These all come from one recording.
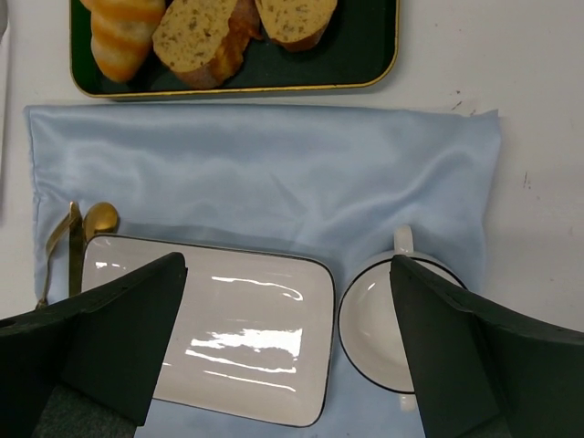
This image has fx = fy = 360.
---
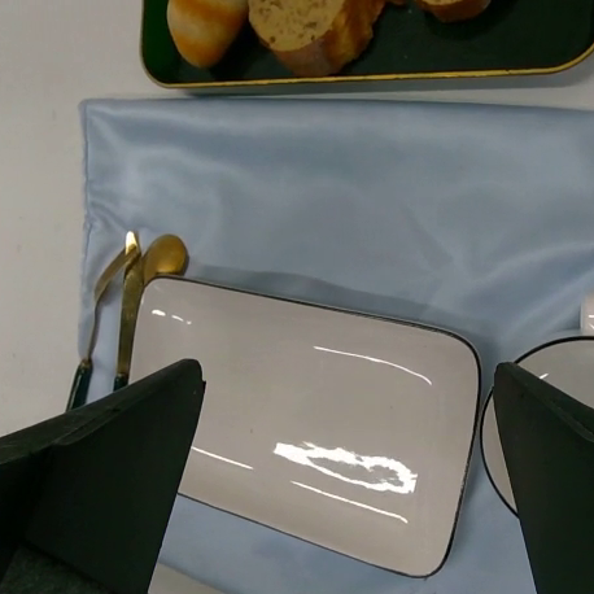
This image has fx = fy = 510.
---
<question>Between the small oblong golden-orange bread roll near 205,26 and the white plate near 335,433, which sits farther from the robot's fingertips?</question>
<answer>small oblong golden-orange bread roll</answer>
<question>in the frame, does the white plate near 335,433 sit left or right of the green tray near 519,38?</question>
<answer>left</answer>
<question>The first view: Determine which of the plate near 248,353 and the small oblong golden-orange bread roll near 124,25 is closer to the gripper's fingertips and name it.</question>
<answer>plate</answer>
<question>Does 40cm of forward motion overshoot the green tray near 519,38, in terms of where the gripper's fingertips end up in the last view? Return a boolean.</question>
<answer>true</answer>
